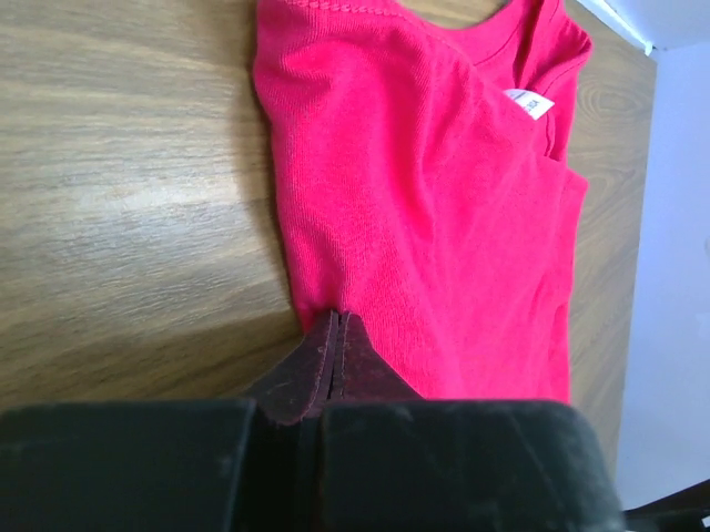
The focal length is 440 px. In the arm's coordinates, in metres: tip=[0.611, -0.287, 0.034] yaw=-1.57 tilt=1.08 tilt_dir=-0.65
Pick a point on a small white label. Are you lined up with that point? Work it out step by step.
Small white label: pixel (534, 104)
Where the gripper would land if it went straight down: (327, 316)
Error right in the picture ≈ 0.130 m
Error up in the picture ≈ 0.094 m
Picture right, in the arm's axes = (cos(yaw), sin(yaw)) = (cos(-1.57), sin(-1.57)) = (0.001, -1.000)
Picture up, in the arm's axes = (-sin(yaw), cos(yaw)) = (1.000, 0.001)
Move = error right × picture right + error up × picture up = 0.130 × (0.001, -1.000) + 0.094 × (1.000, 0.001) = (0.094, -0.130) m
Target = tip + move = (0.611, -0.287) + (0.094, -0.130) = (0.705, -0.417) m
Length of the move = √(0.094² + (-0.130)²) = 0.160 m
Lined up (within 0.02 m)? 0.160 ≥ 0.02, so no
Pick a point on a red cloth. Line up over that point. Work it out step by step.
Red cloth: pixel (429, 200)
Where the gripper would land if it went straight down: (327, 316)
Error right in the picture ≈ 0.037 m
Error up in the picture ≈ 0.042 m
Picture right, in the arm's axes = (cos(yaw), sin(yaw)) = (cos(-1.57), sin(-1.57)) = (0.001, -1.000)
Picture up, in the arm's axes = (-sin(yaw), cos(yaw)) = (1.000, 0.001)
Move = error right × picture right + error up × picture up = 0.037 × (0.001, -1.000) + 0.042 × (1.000, 0.001) = (0.042, -0.037) m
Target = tip + move = (0.611, -0.287) + (0.042, -0.037) = (0.653, -0.324) m
Length of the move = √(0.042² + (-0.037)²) = 0.056 m
Lined up before the move (within 0.02 m)? 0.056 ≥ 0.02, so no
